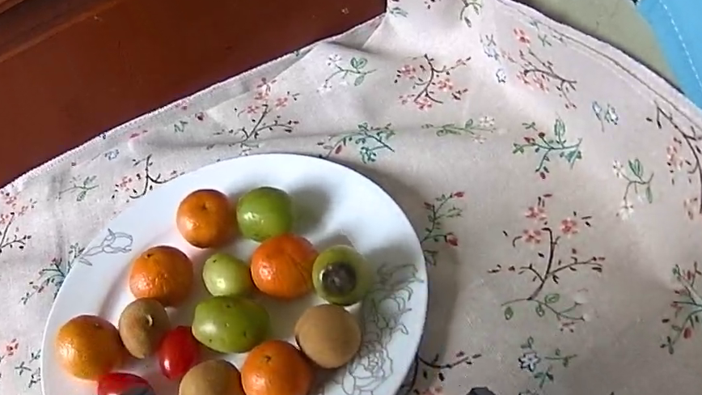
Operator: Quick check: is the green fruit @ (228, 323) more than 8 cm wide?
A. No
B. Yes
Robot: A
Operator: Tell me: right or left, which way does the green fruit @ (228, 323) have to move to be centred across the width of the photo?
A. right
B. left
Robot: A
